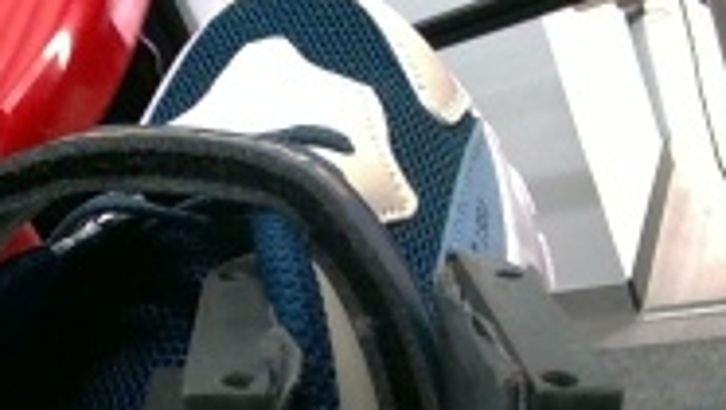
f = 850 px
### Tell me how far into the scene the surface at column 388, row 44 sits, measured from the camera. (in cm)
17.2 cm

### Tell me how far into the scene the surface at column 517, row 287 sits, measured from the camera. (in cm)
9.5 cm

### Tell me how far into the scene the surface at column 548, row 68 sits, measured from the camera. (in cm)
169.7 cm

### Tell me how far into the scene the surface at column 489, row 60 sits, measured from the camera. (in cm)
171.8 cm

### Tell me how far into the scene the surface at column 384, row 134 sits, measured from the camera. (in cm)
15.4 cm

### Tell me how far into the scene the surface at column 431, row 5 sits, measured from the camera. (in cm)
172.6 cm

